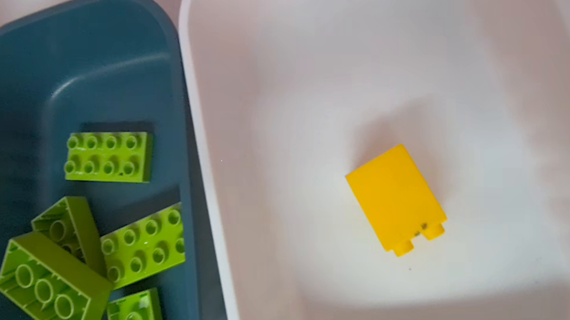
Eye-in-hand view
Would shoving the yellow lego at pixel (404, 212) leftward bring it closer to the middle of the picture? Yes
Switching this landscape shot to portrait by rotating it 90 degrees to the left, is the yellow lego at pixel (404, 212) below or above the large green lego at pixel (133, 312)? Above
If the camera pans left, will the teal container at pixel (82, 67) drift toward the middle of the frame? Yes
